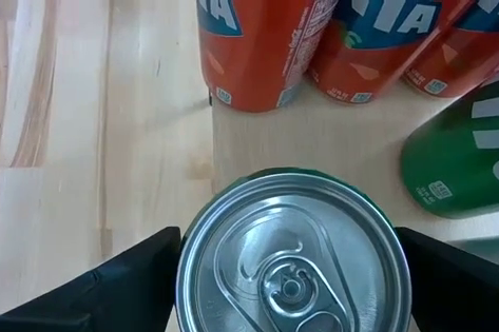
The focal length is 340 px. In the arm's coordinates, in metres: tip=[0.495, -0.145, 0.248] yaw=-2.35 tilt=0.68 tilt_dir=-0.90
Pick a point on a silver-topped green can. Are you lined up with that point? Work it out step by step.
Silver-topped green can: pixel (290, 279)
Where the gripper would land if lowered vertically: (295, 244)
Error right in the picture: about -0.005 m
Error up in the picture: about -0.012 m
Picture right, in the arm's axes = (cos(yaw), sin(yaw)) = (cos(-2.35), sin(-2.35)) = (-0.703, -0.711)
Picture up, in the arm's axes = (-sin(yaw), cos(yaw)) = (0.711, -0.703)
Move = error right * picture right + error up * picture up = -0.005 * (-0.703, -0.711) + (-0.012) * (0.711, -0.703) = (-0.005, 0.012) m
Goal = tip + move = (0.495, -0.145) + (-0.005, 0.012) = (0.490, -0.133) m
Length of the move = sqrt((-0.005)^2 + 0.012^2) = 0.013 m
Lined up (within 0.02 m)? 0.013 < 0.02, so yes
